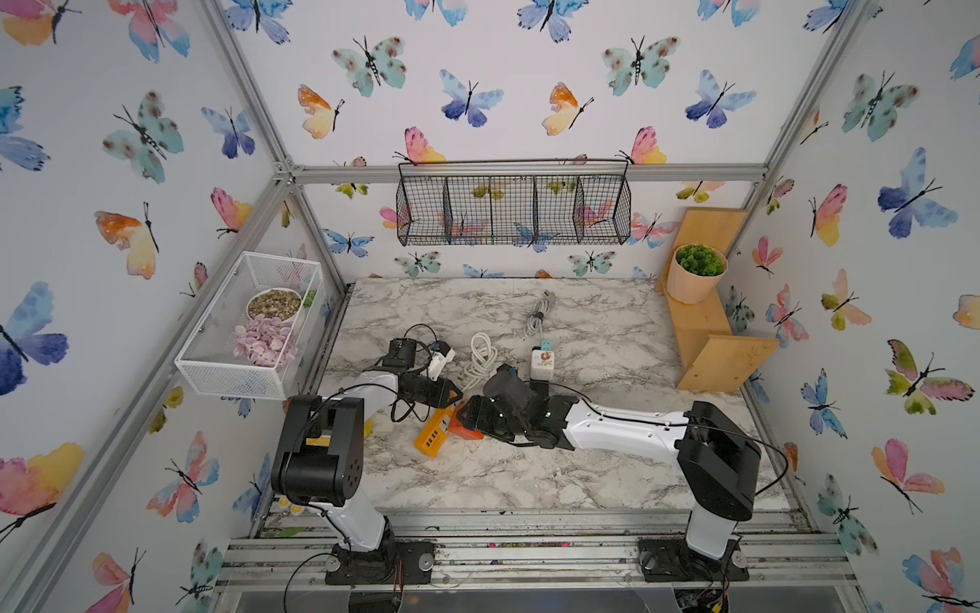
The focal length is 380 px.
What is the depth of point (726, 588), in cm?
71.8
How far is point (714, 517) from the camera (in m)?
0.50
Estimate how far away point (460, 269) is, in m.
1.25
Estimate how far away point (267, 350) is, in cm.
63.1
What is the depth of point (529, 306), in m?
1.18
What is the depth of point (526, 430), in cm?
64.0
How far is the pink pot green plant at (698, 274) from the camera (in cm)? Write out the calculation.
True span: about 16.6 cm
Edge pixels: (698, 243), (698, 304)
Span in pixels = 304 - 243 = 61 px
Depth = focal length * true span / span in pixels = 380 * 16.6 / 61 = 103.4 cm
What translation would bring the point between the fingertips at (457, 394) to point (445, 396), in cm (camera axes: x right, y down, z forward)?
-1.6, -1.0, -8.0
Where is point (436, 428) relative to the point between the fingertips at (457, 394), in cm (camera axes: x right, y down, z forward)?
-3.9, 6.4, -7.6
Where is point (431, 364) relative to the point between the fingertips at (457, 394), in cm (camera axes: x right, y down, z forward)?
-4.8, -8.2, -8.4
